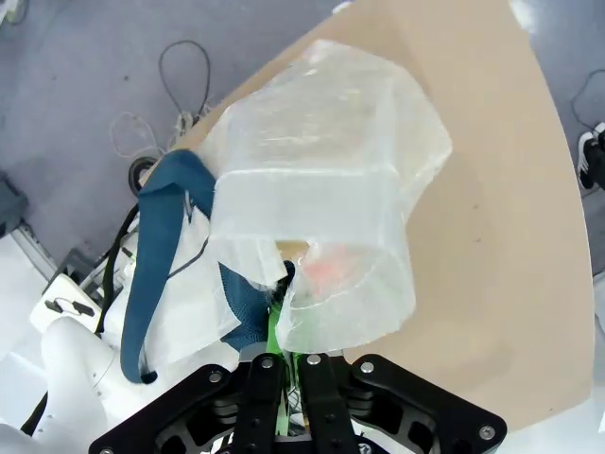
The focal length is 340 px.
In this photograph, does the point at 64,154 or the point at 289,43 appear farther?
the point at 64,154

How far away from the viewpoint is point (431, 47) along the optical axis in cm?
34.4

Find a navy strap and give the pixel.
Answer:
(155, 241)

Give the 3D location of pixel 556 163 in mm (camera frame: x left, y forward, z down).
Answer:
(-362, 386, -97)

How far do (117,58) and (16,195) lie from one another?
1404 mm

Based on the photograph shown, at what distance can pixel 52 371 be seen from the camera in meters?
0.429

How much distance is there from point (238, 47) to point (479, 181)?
3.597ft

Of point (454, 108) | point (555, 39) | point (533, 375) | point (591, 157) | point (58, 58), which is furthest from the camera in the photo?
point (58, 58)

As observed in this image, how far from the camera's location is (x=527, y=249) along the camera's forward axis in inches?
18.45

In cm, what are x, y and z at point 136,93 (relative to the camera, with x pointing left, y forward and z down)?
(74.3, 132.7, -62.0)

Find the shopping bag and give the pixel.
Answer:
[322, 169]

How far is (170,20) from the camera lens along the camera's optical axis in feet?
3.733

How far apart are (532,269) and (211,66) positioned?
1.281 metres

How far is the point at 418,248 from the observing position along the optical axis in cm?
50.3

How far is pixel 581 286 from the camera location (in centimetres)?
48.0

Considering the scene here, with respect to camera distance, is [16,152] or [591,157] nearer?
[591,157]

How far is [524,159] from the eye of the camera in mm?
396

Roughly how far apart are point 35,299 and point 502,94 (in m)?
2.732

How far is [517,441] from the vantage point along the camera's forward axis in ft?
3.779
